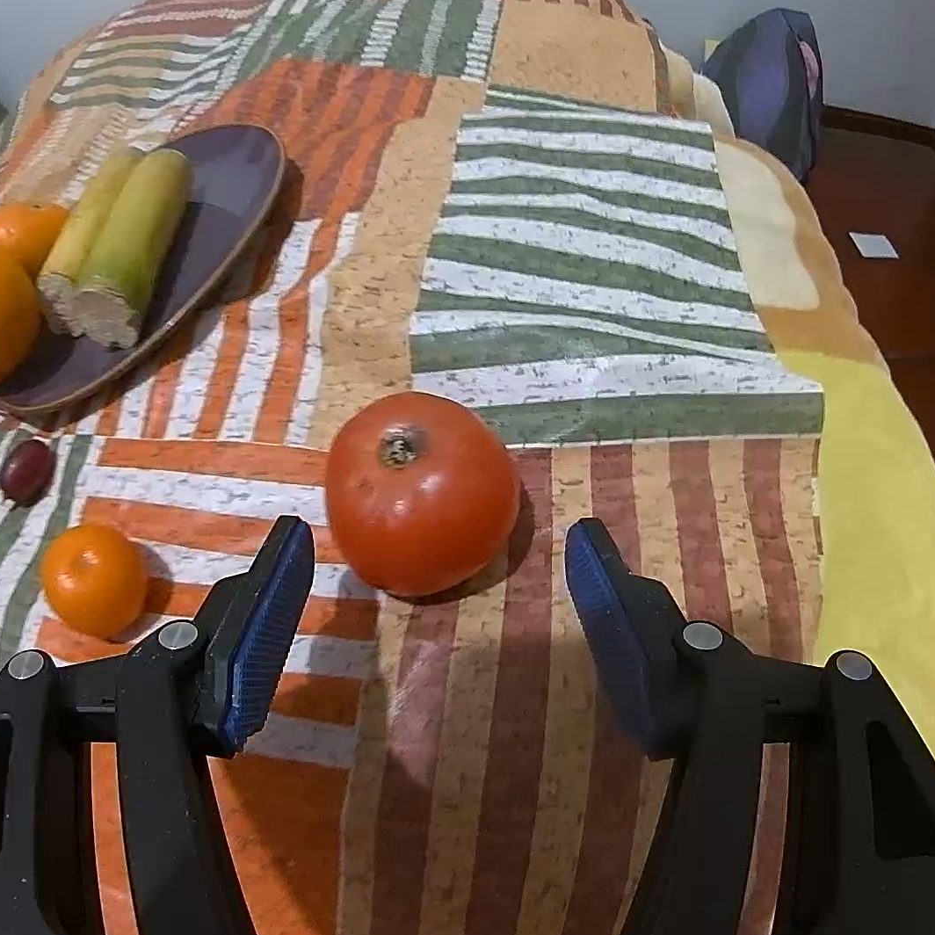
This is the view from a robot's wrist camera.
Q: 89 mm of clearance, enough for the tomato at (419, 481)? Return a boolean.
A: True
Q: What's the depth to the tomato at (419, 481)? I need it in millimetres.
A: 115
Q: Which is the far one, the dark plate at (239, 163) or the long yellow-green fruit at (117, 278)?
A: dark plate
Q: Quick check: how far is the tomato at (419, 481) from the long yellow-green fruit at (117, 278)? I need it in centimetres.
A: 15.7
